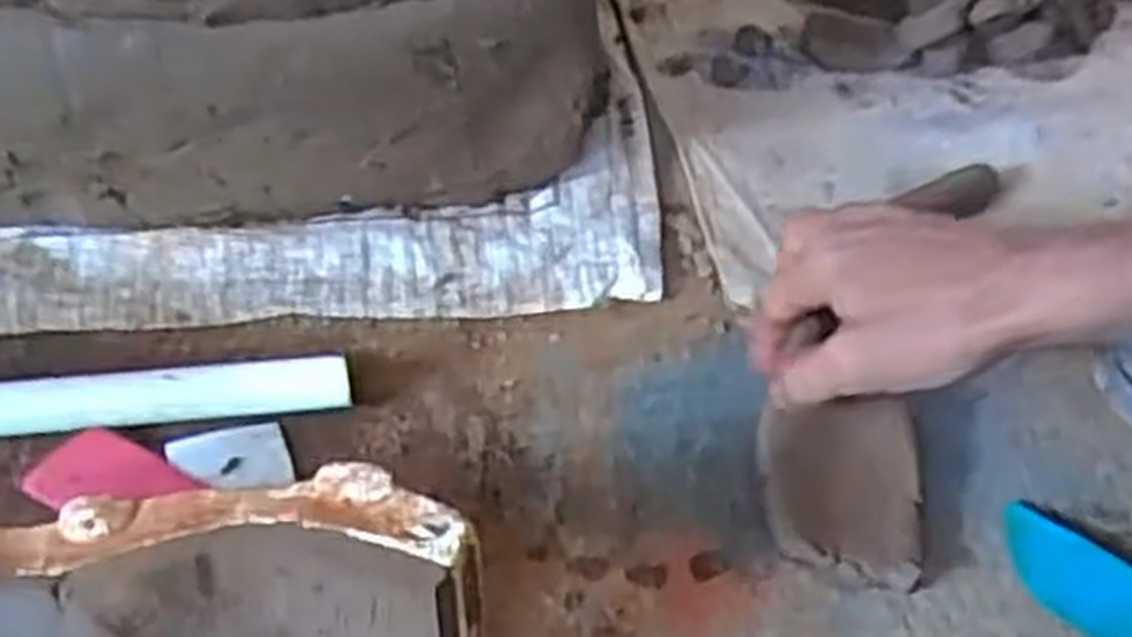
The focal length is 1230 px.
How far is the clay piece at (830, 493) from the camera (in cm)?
54.8
